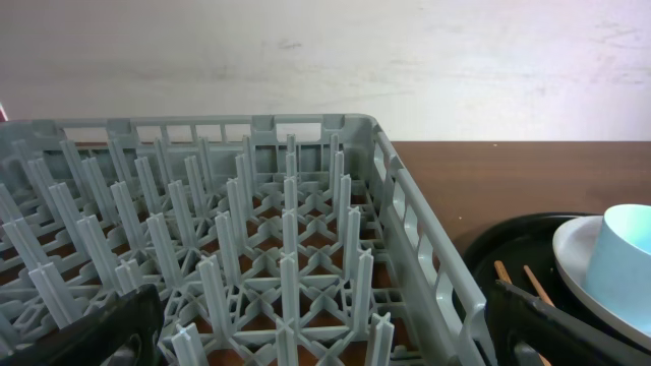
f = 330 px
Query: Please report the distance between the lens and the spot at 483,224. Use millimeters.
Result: It's roughly 410 millimeters from the lens.
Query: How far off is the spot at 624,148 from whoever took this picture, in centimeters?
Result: Around 62 centimeters.
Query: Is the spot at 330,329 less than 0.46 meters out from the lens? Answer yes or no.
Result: Yes.
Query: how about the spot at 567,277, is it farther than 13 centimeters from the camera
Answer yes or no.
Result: Yes.
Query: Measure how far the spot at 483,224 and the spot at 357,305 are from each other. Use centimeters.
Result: Best guess: 24 centimeters.
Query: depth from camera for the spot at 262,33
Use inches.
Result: Maybe 21 inches.
